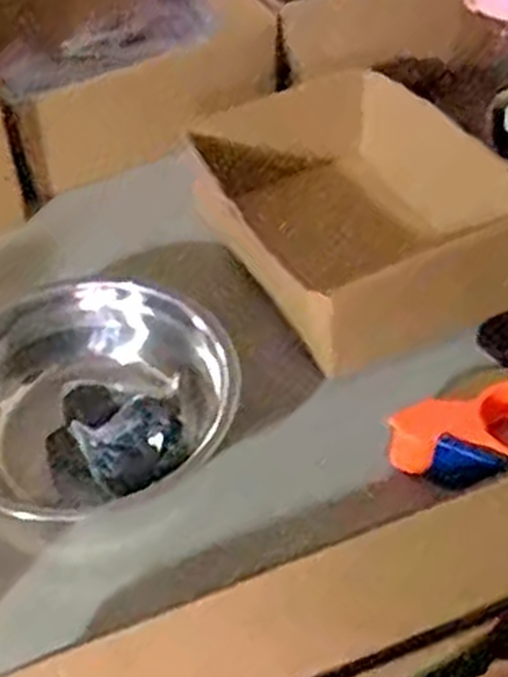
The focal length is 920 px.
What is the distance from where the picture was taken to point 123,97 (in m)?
1.185

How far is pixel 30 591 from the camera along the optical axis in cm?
67.7

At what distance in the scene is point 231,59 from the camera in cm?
111.4

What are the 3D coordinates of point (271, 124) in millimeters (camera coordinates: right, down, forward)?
(20, -260, 1132)

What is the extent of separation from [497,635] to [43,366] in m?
0.422

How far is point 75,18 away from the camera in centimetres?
122.2

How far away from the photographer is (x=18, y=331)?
0.782 metres

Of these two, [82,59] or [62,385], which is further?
[82,59]

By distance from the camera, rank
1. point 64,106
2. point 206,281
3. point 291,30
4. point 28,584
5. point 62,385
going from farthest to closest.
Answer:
1. point 64,106
2. point 291,30
3. point 206,281
4. point 62,385
5. point 28,584

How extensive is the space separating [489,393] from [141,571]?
315 mm

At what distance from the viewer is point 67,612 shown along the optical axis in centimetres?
67.9

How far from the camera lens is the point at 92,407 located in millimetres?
791

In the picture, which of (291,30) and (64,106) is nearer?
(291,30)

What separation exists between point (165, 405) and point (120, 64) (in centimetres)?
62.8

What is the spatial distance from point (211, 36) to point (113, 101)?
6.19 inches

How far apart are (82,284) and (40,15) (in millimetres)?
597

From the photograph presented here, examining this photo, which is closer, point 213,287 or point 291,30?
point 213,287

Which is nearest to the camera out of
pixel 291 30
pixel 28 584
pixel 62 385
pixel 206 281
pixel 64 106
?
pixel 28 584

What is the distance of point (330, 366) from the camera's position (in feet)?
2.664

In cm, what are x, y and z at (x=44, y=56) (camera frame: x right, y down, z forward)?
(-29.1, -39.1, 126.1)

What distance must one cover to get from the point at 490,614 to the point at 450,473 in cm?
10.8

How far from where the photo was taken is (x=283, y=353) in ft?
3.056

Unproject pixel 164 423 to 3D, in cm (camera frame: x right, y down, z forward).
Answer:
(-7.4, 7.0, 74.6)
